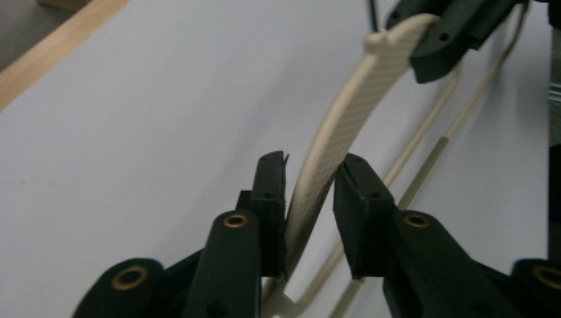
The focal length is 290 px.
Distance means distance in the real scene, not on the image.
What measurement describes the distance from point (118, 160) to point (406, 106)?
0.264 meters

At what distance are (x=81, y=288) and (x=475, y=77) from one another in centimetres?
37.1

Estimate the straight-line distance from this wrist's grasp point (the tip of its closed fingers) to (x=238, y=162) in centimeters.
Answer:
13.9

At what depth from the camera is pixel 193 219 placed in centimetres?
22.3

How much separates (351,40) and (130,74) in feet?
0.797

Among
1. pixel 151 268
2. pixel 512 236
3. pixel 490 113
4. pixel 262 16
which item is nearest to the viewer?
pixel 151 268

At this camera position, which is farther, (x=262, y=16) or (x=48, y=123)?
(x=262, y=16)

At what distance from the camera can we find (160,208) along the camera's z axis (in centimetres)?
23.0

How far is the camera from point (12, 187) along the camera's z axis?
254 millimetres

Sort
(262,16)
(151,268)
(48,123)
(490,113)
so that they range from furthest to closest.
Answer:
(262,16)
(48,123)
(490,113)
(151,268)

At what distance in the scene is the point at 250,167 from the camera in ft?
0.790

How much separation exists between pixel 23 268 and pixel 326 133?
26.3 cm

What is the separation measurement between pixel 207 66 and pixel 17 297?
248 millimetres

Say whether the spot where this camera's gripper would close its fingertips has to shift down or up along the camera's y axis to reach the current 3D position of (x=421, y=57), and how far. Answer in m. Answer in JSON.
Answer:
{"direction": "up", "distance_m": 0.045}

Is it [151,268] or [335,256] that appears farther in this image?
[335,256]

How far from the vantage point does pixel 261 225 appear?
0.260 feet

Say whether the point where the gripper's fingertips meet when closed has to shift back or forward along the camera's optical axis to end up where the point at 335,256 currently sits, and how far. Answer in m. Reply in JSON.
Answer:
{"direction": "forward", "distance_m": 0.082}

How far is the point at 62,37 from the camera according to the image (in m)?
0.393

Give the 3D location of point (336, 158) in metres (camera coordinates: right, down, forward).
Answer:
(0.018, 0.000, 0.091)

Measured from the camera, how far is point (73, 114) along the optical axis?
29.1cm

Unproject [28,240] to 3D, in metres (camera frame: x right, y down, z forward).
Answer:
(-0.201, 0.065, 0.227)

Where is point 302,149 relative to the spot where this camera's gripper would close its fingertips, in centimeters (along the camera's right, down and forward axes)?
(0.9, -1.6, 13.2)

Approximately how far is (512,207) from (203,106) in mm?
268

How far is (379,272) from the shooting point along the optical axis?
8.2 cm

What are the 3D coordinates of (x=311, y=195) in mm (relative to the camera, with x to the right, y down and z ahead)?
(9, 11, 88)

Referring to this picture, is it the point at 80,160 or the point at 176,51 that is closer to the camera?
the point at 80,160

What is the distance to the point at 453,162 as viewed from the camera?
0.740ft
